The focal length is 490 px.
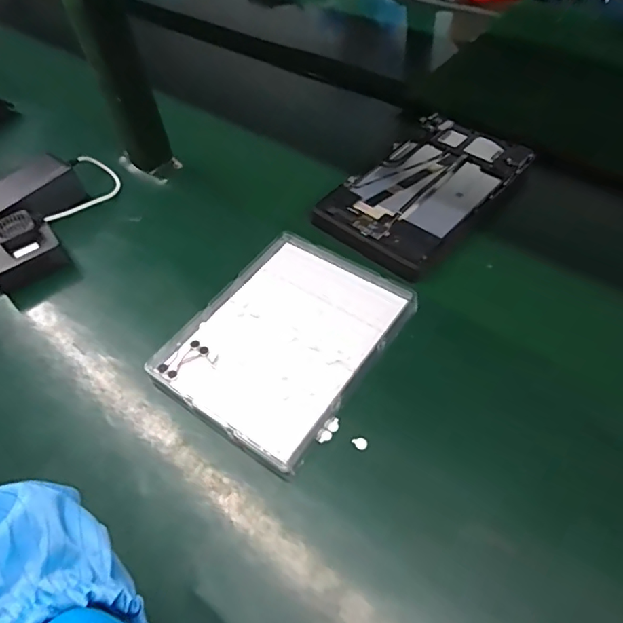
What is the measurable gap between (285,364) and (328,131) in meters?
0.780

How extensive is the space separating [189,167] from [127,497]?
0.435 meters

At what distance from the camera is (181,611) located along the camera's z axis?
1.065ft

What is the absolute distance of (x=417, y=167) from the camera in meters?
0.595

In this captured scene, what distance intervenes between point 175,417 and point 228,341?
0.084 meters

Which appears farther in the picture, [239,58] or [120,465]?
[239,58]

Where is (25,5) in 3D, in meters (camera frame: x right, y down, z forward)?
(-0.878, -0.939, 1.490)

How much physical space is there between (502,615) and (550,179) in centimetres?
55.1

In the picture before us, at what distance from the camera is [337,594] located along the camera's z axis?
0.336m

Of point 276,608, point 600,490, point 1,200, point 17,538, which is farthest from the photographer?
point 1,200

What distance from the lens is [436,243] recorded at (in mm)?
515

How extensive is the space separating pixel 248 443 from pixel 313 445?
0.177 ft

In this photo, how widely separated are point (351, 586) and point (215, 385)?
7.58 inches

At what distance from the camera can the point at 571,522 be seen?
356mm

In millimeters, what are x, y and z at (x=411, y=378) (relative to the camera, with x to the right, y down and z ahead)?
(90, 60, 435)

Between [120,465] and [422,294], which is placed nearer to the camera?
[120,465]

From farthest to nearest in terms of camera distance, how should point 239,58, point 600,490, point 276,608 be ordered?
point 239,58 → point 600,490 → point 276,608

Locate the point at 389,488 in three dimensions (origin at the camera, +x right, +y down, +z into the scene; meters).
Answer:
(0.061, 0.138, 0.379)

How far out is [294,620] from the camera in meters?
0.319

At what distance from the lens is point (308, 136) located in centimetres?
108.9

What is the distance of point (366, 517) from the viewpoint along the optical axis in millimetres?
370

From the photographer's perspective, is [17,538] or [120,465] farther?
[120,465]

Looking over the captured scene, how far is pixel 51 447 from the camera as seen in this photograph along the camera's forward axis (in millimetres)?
425
